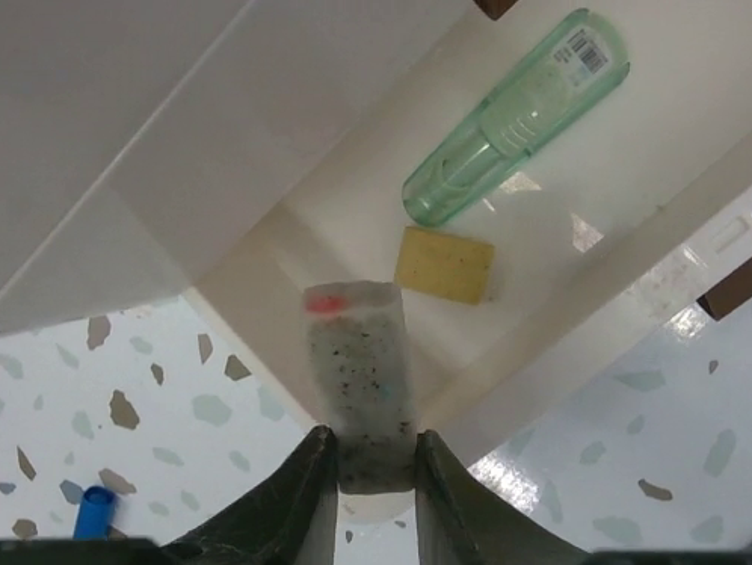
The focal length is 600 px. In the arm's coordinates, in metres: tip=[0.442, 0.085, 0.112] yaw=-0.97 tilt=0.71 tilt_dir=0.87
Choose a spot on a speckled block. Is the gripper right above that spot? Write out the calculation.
Speckled block: at (358, 367)
Where the gripper would land: (376, 440)
Offset right in the image ≈ 0.000 m
Offset up in the image ≈ 0.021 m
Image right, in the arm's axes = (cos(yaw), sin(yaw)) = (cos(-0.97), sin(-0.97)) = (0.565, -0.825)
Image up, in the arm's axes = (-sin(yaw), cos(yaw)) = (0.825, 0.565)
Move = offset right × image right + offset up × image up = 0.000 × (0.565, -0.825) + 0.021 × (0.825, 0.565) = (0.017, 0.012) m
Target = tip + move = (0.442, 0.085) + (0.017, 0.012) = (0.459, 0.097) m
Distance to move = √(0.017² + 0.012²) = 0.021 m
Lined up (within 0.02 m)? 0.021 ≥ 0.02, so no
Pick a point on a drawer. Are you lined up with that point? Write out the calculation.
Drawer: at (672, 148)
Where the gripper would land: (376, 440)
Offset right in the image ≈ 0.084 m
Offset up in the image ≈ 0.082 m
Image right, in the arm's axes = (cos(yaw), sin(yaw)) = (cos(-0.97), sin(-0.97)) = (0.565, -0.825)
Image up, in the arm's axes = (-sin(yaw), cos(yaw)) = (0.825, 0.565)
Move = offset right × image right + offset up × image up = 0.084 × (0.565, -0.825) + 0.082 × (0.825, 0.565) = (0.115, -0.023) m
Target = tip + move = (0.442, 0.085) + (0.115, -0.023) = (0.557, 0.062) m
Distance to move = √(0.115² + (-0.023)²) = 0.117 m
Lined up (within 0.02 m)? 0.117 ≥ 0.02, so no
